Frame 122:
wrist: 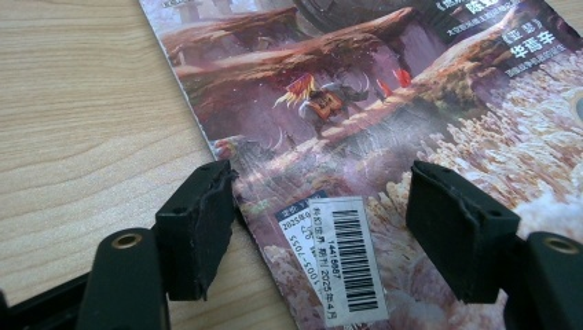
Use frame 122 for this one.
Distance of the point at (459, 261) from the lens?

7.0cm

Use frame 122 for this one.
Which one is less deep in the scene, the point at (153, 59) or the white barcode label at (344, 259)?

The white barcode label at (344, 259)

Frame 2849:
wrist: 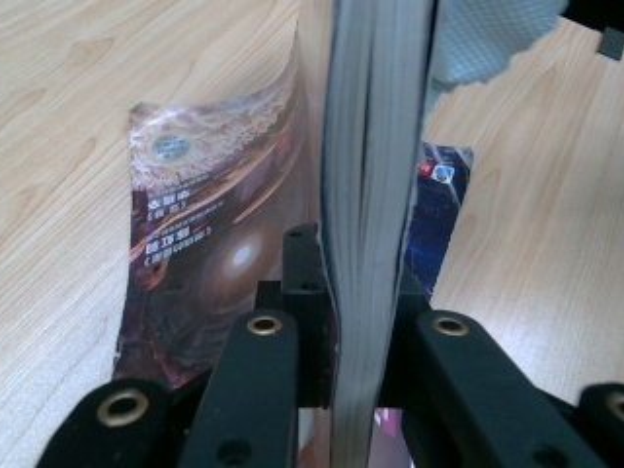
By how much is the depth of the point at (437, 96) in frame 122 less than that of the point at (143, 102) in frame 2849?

14.4cm

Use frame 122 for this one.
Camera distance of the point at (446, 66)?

14.9cm

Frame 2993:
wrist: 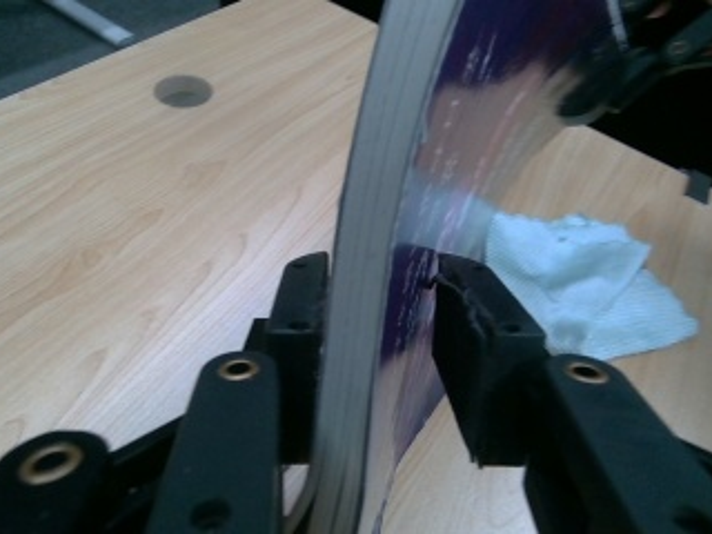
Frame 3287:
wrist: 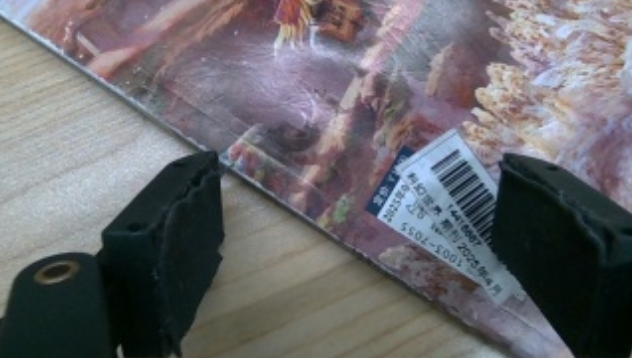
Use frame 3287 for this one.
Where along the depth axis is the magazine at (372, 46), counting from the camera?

11.7cm

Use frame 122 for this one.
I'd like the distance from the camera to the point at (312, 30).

15.0cm

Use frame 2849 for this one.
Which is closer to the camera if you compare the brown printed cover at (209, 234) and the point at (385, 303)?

The point at (385, 303)

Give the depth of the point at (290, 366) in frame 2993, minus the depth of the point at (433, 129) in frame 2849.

-23.6cm

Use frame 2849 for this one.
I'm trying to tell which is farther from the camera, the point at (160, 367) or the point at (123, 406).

The point at (160, 367)

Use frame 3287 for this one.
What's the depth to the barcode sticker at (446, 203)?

10.7cm

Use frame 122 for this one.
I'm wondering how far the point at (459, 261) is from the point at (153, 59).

14.3cm

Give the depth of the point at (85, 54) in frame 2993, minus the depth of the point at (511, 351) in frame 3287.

136.9cm

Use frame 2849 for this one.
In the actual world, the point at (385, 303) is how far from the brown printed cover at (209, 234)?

18.2cm

